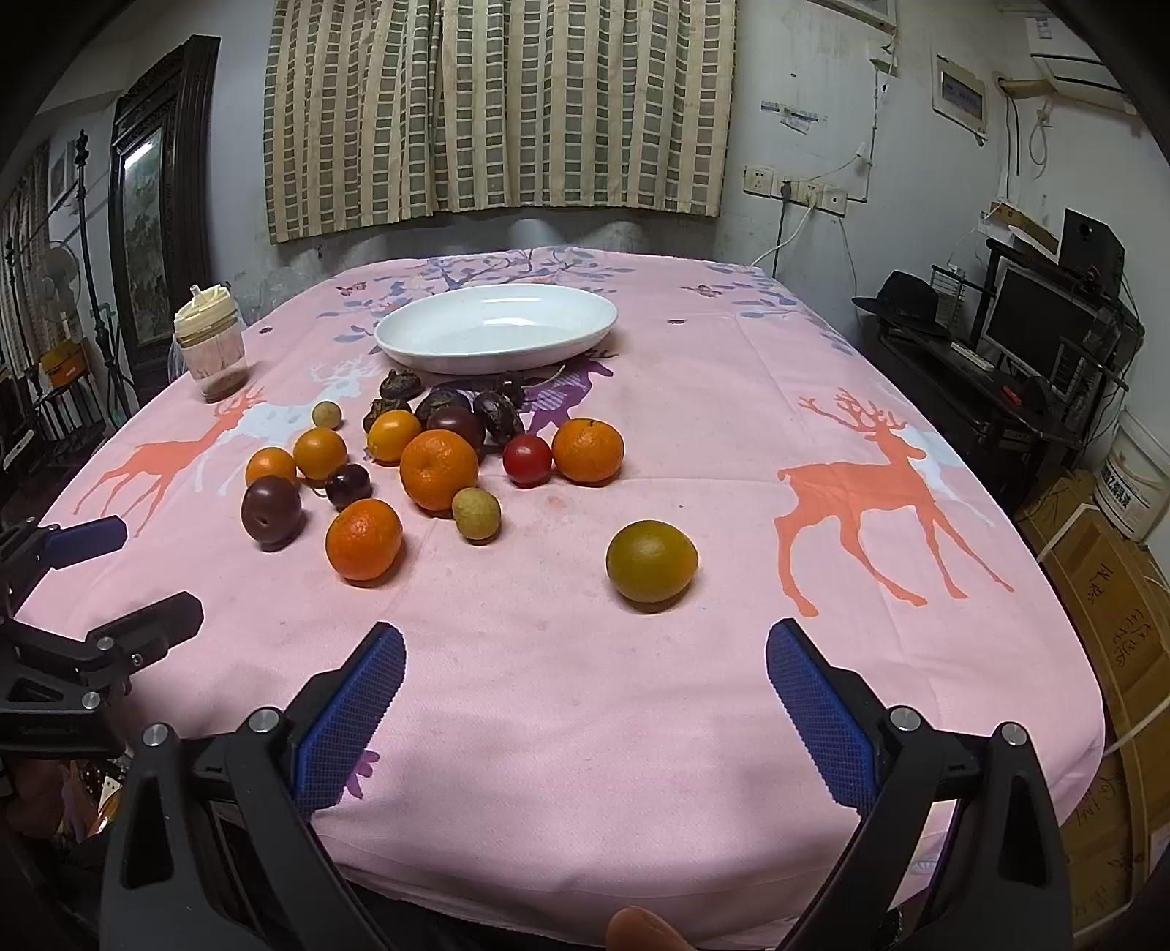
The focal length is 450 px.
Input: Relative to the photo, should the red tomato seen at (526, 453) be pushed down or up so it arrives at the pink cloth seen at (570, 757)?
Output: Down
Input: The red tomato seen at (526, 453) narrower than 7 cm? Yes or no?
Output: Yes
Input: Hey, in this wrist-cam shot, is the white plate seen at (469, 331) down or up from the pink cloth seen at (570, 757)?
Output: Up
Input: If the robot picked up the red tomato seen at (526, 453) and carried it to the pink cloth seen at (570, 757), would that object end up farther from the camera or closer to it than where it started?
Output: Closer
Input: To end up at the white plate seen at (469, 331), does the red tomato seen at (526, 453) have to move farther from the camera or closer to it?
Output: Farther
